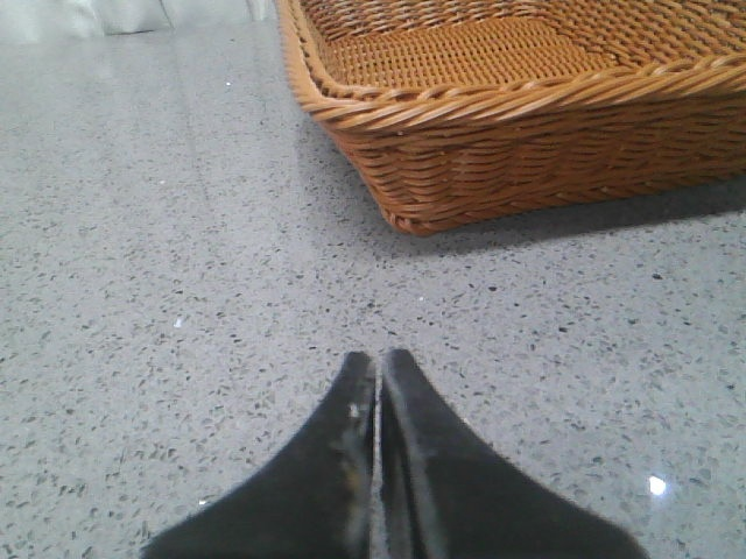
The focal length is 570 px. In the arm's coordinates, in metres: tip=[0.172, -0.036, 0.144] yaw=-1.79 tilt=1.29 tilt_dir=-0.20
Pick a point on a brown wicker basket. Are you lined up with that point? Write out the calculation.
Brown wicker basket: pixel (525, 128)
Where the gripper would land if lowered vertically: (376, 526)
Error right in the image ~ 0.051 m
Error up in the image ~ 0.107 m
Image right, in the arm's axes = (cos(yaw), sin(yaw)) = (cos(-1.79), sin(-1.79)) = (-0.217, -0.976)
Image up, in the arm's axes = (-sin(yaw), cos(yaw)) = (0.976, -0.217)
Move = error right * image right + error up * image up = 0.051 * (-0.217, -0.976) + 0.107 * (0.976, -0.217) = (0.093, -0.073) m
New position = tip + move = (0.172, -0.036) + (0.093, -0.073) = (0.265, -0.109) m
Length of the move = sqrt(0.093**2 + (-0.073)**2) = 0.118 m
Lined up (within 0.02 m)? 0.118 >= 0.02, so no
